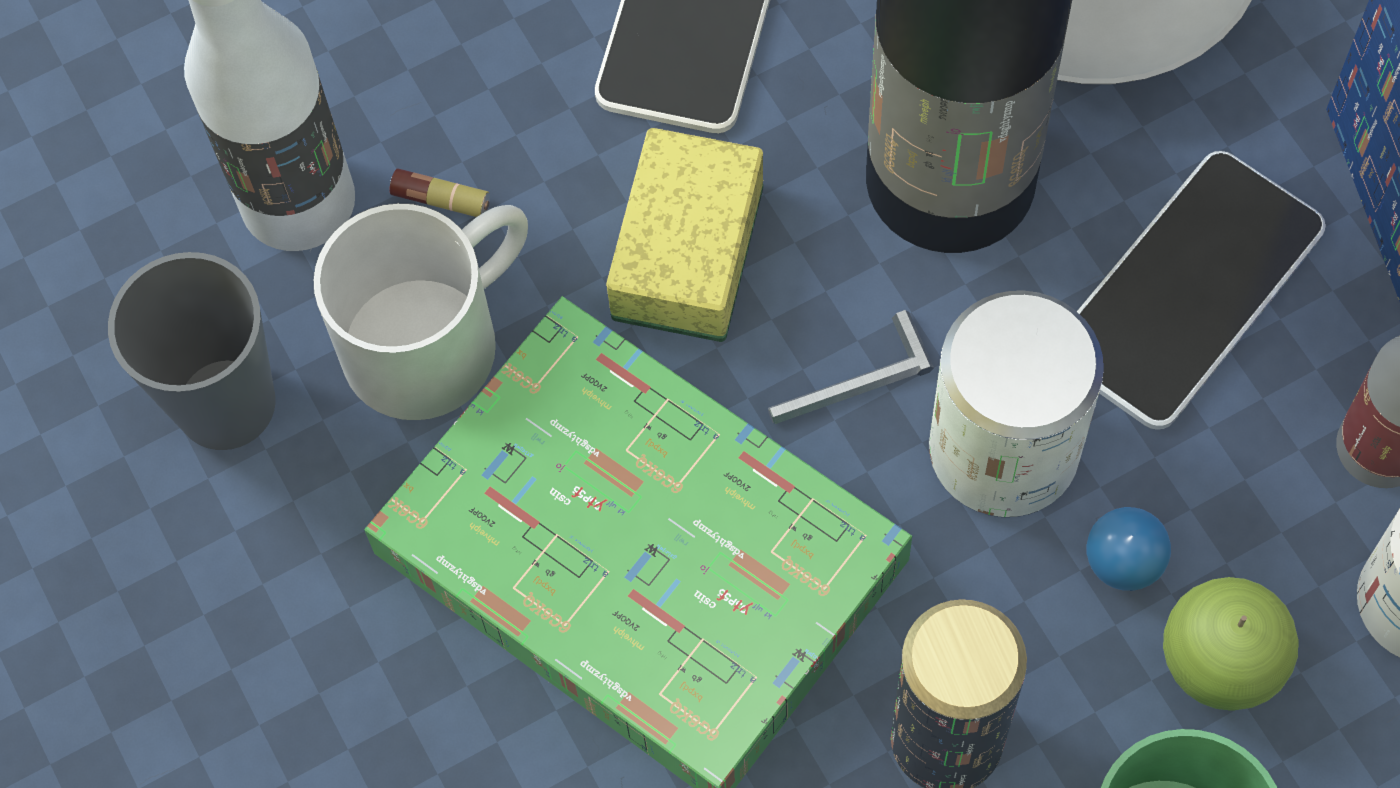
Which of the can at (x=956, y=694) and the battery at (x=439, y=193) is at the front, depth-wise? the can
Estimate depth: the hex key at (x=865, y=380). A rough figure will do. 4 ft
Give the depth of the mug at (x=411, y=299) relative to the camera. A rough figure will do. 4 ft
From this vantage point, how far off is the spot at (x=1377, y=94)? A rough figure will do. 4 ft
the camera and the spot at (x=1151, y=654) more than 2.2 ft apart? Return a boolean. true
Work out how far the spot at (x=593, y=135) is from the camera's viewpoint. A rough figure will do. 4 ft
